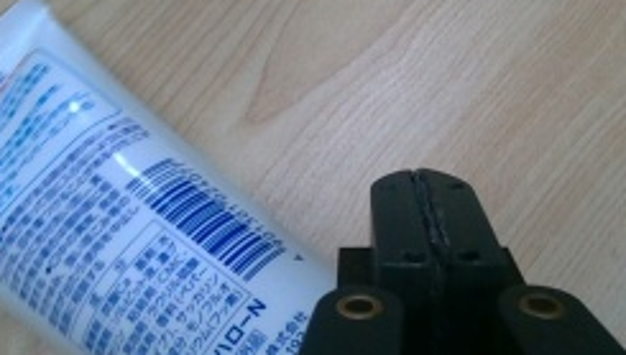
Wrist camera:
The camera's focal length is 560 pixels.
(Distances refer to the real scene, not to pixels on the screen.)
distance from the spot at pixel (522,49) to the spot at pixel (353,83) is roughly 1.9 inches
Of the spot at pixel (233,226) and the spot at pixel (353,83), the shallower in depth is the spot at pixel (233,226).
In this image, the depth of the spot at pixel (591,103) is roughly 5.7 inches.
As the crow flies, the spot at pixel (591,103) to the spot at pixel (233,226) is 4.0 inches.
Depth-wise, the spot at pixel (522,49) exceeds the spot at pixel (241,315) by 1.9 inches.
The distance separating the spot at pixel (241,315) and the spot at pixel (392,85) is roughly 2.9 inches.
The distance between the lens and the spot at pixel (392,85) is 5.8 inches.
